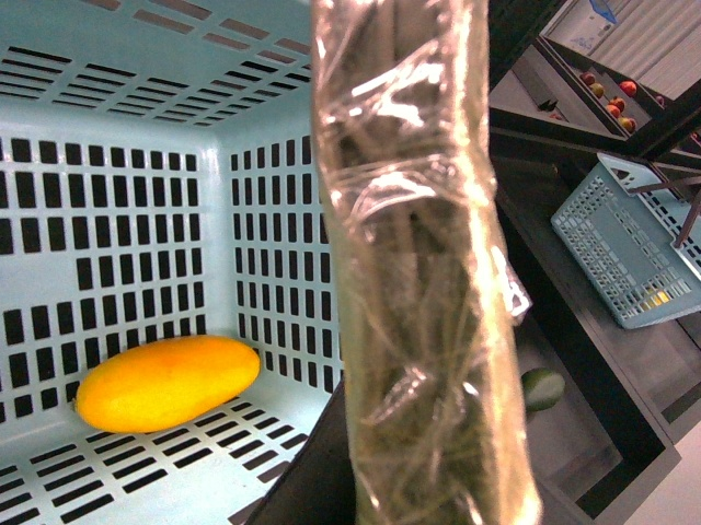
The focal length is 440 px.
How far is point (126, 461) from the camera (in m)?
0.26
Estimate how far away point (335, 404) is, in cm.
8.0
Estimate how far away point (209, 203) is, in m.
0.33
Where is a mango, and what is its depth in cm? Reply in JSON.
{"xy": [164, 383], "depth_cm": 29.0}
